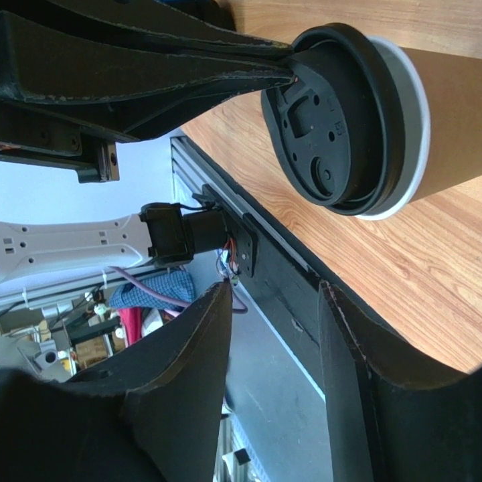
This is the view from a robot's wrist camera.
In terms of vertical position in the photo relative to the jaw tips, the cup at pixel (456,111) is further up.
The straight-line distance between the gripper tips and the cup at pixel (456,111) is 11.5 centimeters.
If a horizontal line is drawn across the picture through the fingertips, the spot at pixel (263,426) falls below it.
